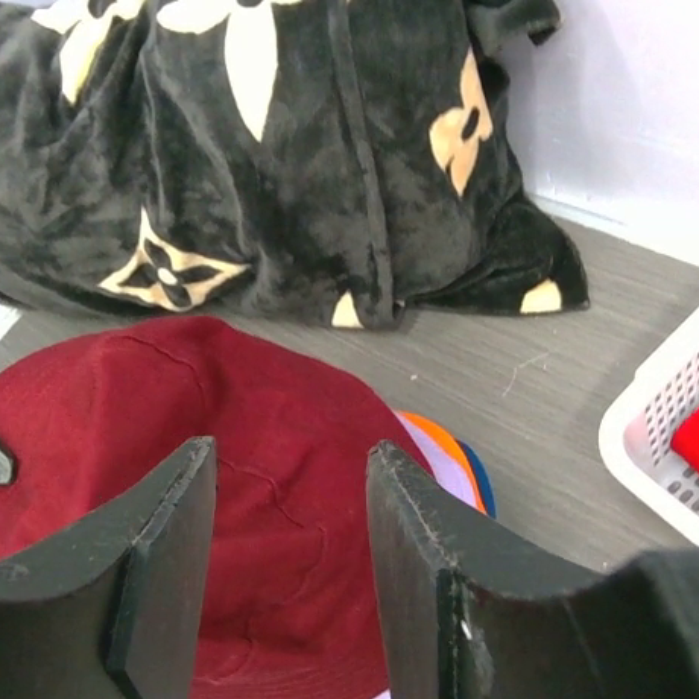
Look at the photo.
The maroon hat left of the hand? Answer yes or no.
yes
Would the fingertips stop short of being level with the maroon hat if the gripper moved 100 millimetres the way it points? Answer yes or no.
no
